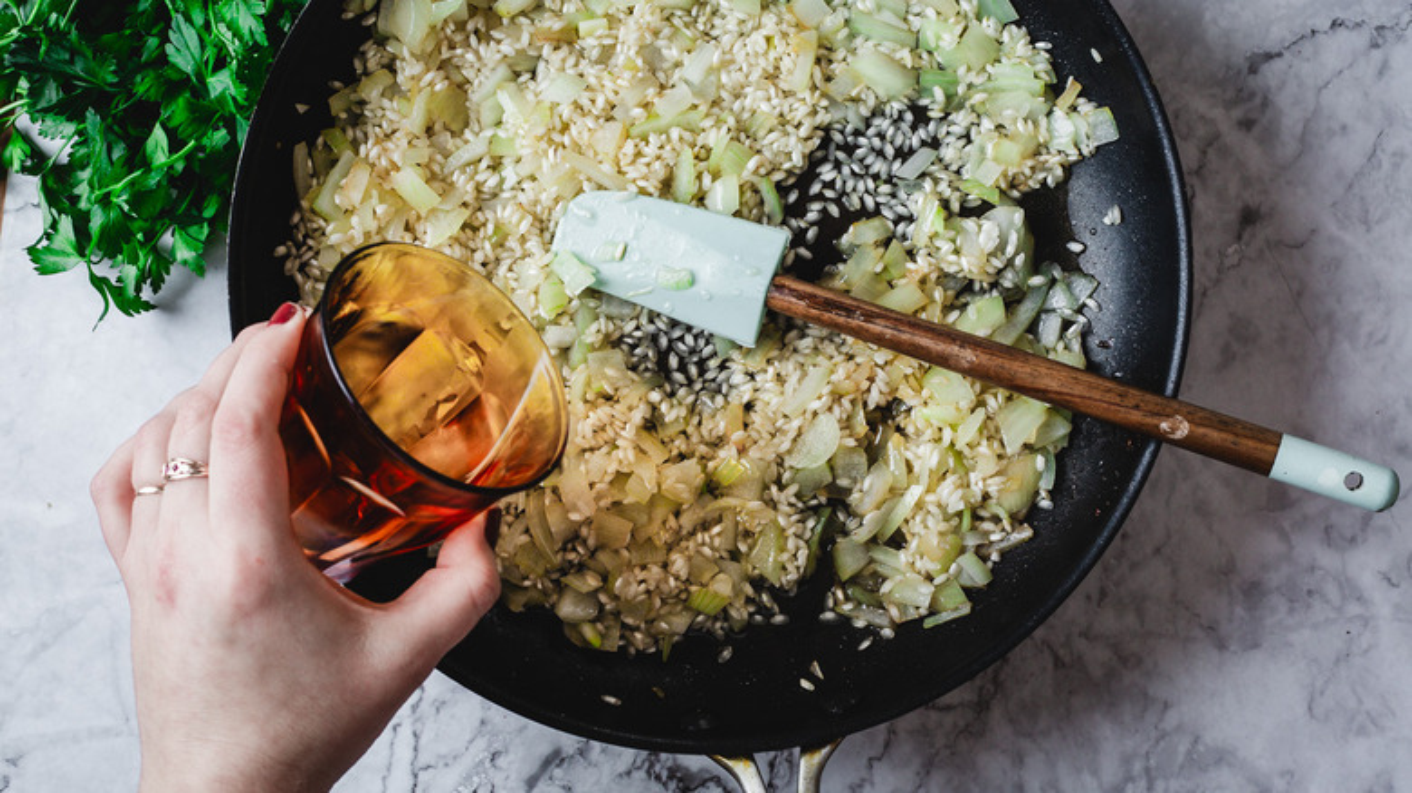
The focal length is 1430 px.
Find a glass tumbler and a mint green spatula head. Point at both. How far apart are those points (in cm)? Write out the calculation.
Glass tumbler: pixel (411, 406), depth ≈ 38.9 cm
Mint green spatula head: pixel (674, 259), depth ≈ 45.2 cm
Difference in the image plane ≈ 8.4 cm
Depth difference = 45.2 - 38.9 = 6.3 cm
Total distance = sqrt(difference in the image plane^2 + depth difference^2) = sqrt(8.4^2 + 6.3^2) = 10.5 cm
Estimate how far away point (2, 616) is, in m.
0.504
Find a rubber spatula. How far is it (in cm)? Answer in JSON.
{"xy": [743, 286], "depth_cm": 44.3}
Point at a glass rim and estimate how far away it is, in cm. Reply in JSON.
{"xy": [373, 424], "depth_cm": 33.8}
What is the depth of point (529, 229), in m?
0.469
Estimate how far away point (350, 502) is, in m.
0.360
